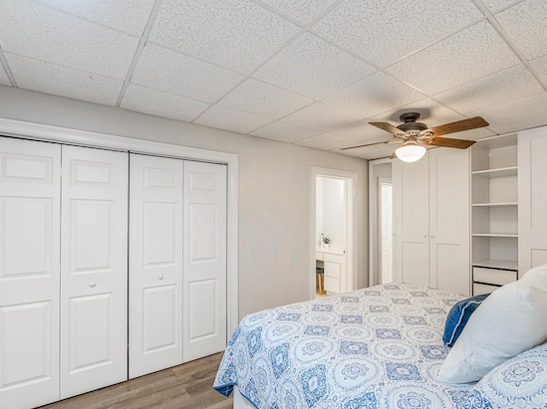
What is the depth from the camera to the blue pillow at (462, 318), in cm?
159.5
